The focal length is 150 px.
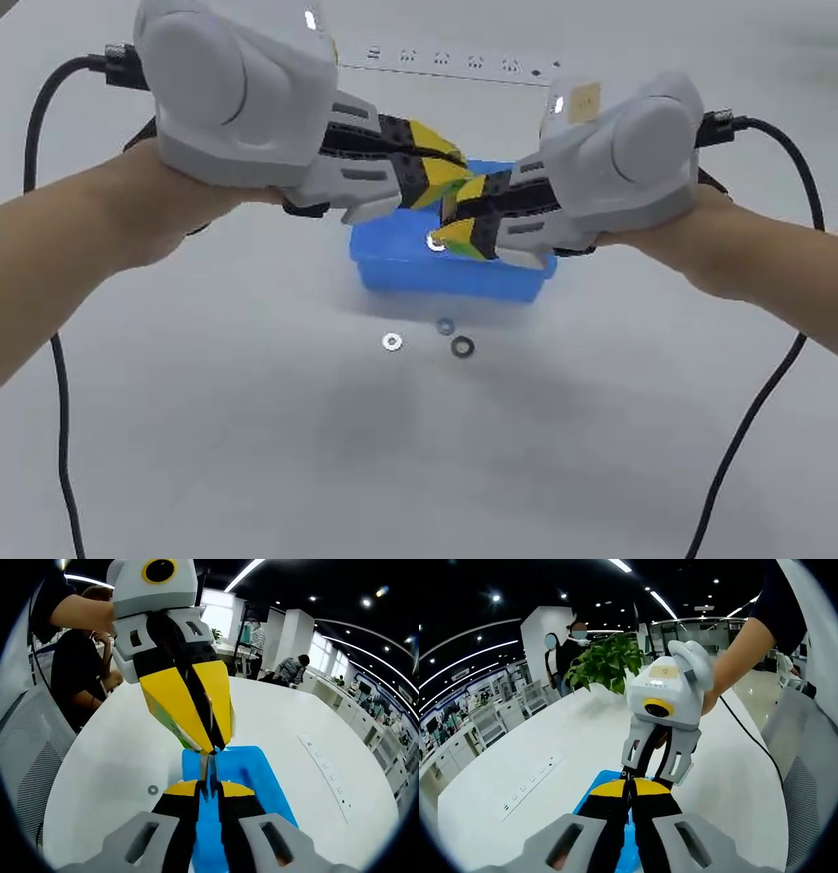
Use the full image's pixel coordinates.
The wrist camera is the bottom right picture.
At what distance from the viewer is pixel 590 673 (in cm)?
61.4

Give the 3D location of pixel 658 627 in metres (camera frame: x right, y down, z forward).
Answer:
(1.211, -3.577, 5.073)

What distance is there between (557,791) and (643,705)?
12.16 inches

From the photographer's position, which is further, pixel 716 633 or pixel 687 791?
pixel 716 633

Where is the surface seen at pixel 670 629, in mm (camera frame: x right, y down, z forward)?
(1674, -3459, 4976)

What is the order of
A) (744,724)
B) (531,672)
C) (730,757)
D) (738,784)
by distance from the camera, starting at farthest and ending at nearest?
(531,672) > (744,724) > (730,757) > (738,784)

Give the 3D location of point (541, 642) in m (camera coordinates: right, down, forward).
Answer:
(-1.917, -1.603, 2.521)

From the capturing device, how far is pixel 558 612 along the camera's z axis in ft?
8.525

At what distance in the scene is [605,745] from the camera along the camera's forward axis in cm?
43.3

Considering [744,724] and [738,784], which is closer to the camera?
[738,784]

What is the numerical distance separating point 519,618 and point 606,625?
10.396ft

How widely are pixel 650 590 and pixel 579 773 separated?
444.9cm

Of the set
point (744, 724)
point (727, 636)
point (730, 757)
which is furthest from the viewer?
point (727, 636)

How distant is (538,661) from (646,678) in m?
3.577

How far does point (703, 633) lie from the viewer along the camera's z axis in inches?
179.66

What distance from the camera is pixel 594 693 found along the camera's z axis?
3.370 feet

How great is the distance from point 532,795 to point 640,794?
0.351m

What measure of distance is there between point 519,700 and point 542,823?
279.9 cm

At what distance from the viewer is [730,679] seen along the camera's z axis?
6.96 inches

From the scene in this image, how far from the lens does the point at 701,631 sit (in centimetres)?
457.2

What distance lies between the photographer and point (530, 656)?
2.819 m

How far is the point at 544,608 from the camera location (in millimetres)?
2263

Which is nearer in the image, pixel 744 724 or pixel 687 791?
pixel 687 791
